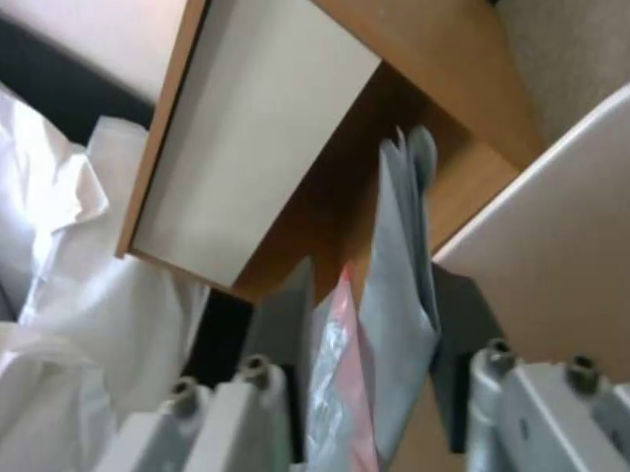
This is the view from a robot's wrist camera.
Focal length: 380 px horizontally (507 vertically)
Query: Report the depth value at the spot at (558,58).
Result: about 20.6 inches
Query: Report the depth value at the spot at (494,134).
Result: about 16.4 inches
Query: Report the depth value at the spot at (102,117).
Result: about 29.3 inches
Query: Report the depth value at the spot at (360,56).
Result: about 13.8 inches
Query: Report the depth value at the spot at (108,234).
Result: about 24.3 inches
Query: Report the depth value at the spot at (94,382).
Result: about 18.3 inches
